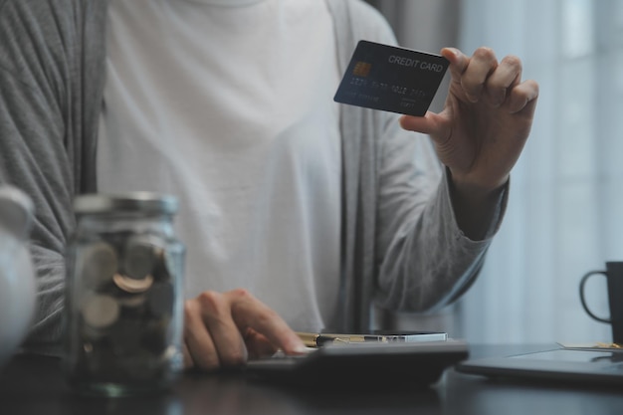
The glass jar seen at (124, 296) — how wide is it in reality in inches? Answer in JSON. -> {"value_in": 3.0}
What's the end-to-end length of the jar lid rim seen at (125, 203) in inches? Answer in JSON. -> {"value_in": 2.7}
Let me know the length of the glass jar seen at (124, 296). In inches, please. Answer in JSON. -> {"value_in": 5.3}
